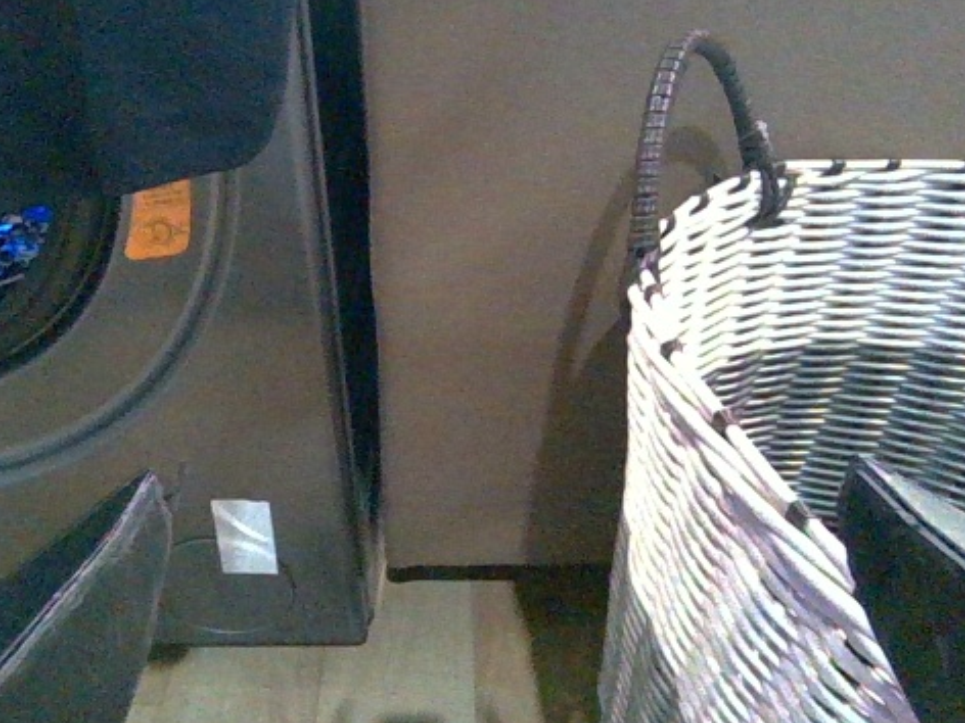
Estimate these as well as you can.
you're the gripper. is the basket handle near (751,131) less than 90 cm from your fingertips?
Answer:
yes
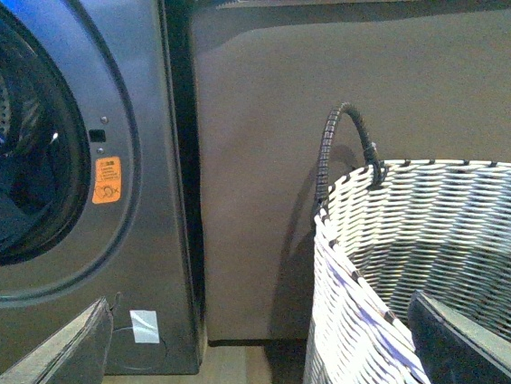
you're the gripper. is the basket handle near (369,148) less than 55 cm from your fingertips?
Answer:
yes
